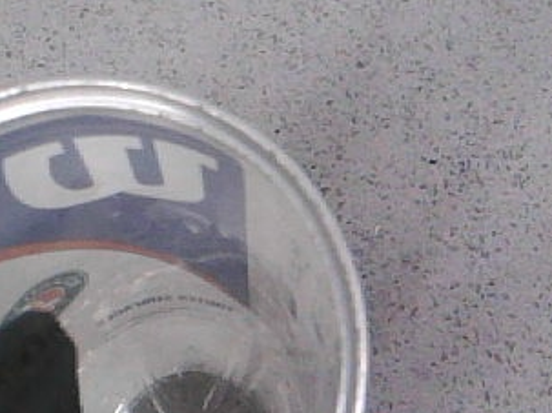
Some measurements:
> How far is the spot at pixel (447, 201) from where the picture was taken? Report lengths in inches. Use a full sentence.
The spot at pixel (447, 201) sits 13.1 in from the camera.
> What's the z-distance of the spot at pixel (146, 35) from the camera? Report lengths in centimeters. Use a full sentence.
The camera is separated from the spot at pixel (146, 35) by 35.2 cm.
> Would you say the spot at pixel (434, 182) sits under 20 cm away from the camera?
no
